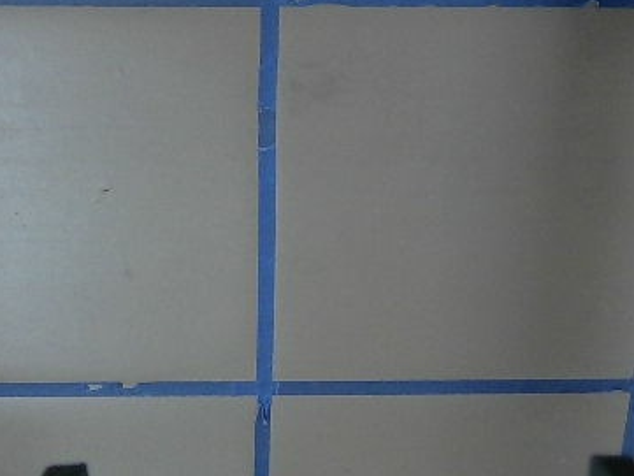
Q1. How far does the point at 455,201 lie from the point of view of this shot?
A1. The distance between the lens and the point at 455,201 is 48.3 cm.

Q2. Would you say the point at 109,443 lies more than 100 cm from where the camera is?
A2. No

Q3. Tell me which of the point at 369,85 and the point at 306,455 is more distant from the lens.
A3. Ranking the point at 369,85 and the point at 306,455 by depth, the farther comes out as the point at 306,455.

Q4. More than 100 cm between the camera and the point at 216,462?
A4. No

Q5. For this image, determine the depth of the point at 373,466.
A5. From where the picture was taken, the point at 373,466 is about 54.3 cm away.

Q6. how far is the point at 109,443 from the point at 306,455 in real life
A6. The actual distance between the point at 306,455 and the point at 109,443 is close to 12.6 cm.

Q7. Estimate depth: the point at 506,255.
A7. The distance between the camera and the point at 506,255 comes out to 49.8 cm.

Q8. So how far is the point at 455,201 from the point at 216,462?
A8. Going straight from the point at 455,201 to the point at 216,462 covers 22.7 cm.

